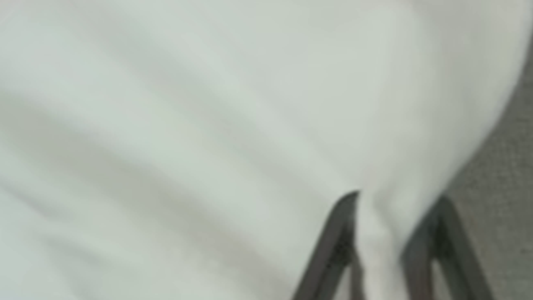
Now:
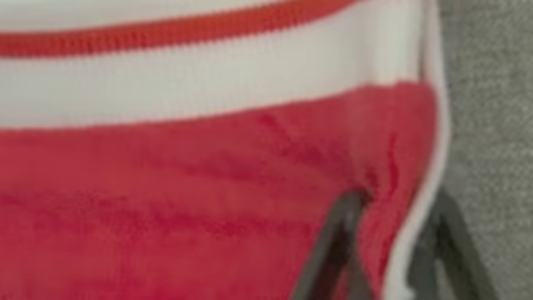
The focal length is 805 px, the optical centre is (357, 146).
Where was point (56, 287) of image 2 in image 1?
out of view
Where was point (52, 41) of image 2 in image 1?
out of view
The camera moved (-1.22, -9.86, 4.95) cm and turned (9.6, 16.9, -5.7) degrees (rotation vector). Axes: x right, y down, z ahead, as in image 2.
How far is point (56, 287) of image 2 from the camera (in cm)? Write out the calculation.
In image 1: out of view, so can't triangulate
Estimated depth ≈ 11.2 cm
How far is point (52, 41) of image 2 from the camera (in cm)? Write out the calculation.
In image 1: out of view, so can't triangulate
Estimated depth ≈ 11.8 cm
